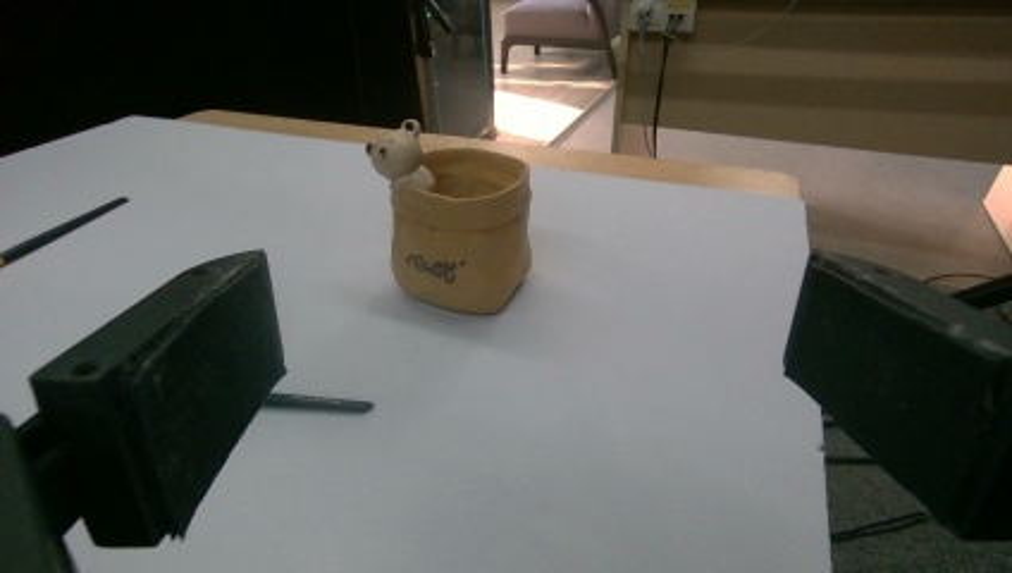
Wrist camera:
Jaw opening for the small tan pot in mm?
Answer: About 74 millimetres across.
